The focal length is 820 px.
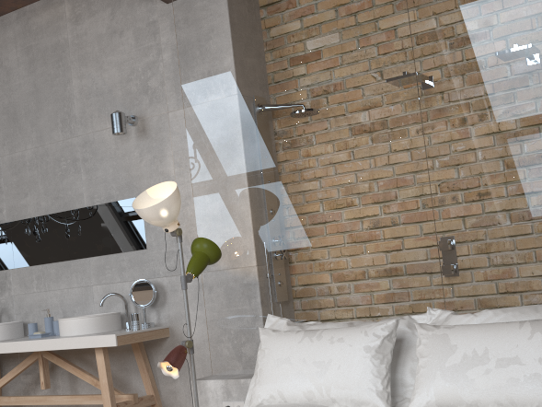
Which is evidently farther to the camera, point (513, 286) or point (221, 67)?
point (221, 67)

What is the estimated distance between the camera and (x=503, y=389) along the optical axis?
3.20 m

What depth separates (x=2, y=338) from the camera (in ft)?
19.5

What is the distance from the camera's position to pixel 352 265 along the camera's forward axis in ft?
13.9

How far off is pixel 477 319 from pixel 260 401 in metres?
1.04

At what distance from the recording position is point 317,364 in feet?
12.0

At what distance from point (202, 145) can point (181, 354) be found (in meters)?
1.24

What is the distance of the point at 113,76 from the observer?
233 inches

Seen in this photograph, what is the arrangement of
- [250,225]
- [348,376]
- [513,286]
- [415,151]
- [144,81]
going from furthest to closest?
[144,81]
[250,225]
[415,151]
[513,286]
[348,376]

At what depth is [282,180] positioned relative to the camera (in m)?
4.46

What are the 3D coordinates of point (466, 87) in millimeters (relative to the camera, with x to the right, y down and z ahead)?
(920, -549, 3971)

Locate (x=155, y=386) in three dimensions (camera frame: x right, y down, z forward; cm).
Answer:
(-81, 128, 563)

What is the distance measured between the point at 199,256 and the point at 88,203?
1.88 m

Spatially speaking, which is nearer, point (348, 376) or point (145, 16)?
point (348, 376)

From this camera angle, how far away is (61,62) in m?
6.18

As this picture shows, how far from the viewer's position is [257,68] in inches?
179

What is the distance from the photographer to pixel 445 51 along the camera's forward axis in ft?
13.2

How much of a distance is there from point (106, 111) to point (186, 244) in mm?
1206

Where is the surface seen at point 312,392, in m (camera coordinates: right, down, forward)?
(0.18, 0.84, 3.61)

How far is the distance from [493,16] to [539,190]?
839 mm

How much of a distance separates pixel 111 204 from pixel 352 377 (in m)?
2.89

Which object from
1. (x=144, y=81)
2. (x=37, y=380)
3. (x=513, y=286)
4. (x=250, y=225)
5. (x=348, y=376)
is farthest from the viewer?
(x=37, y=380)
